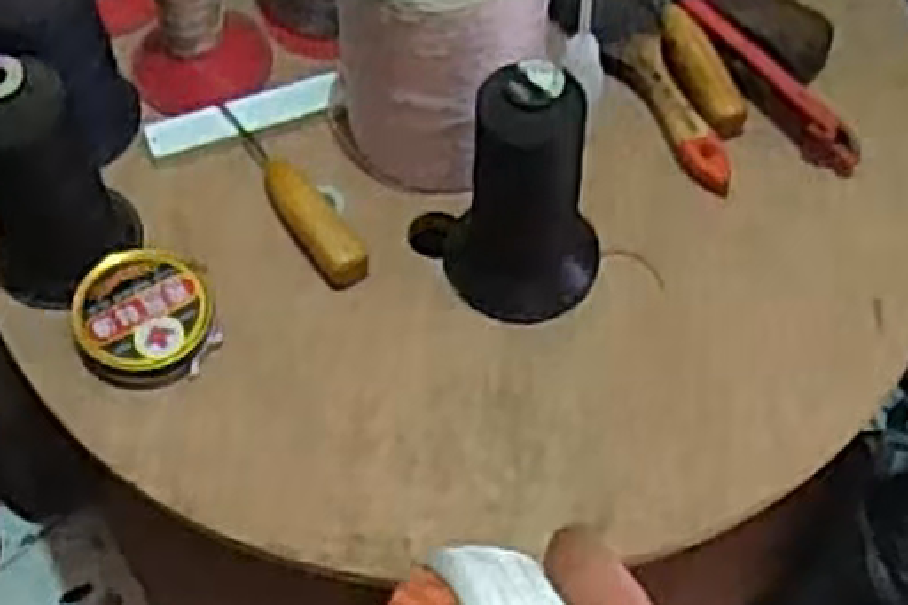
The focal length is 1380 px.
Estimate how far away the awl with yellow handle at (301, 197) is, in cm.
74.0
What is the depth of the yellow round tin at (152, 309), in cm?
70.0
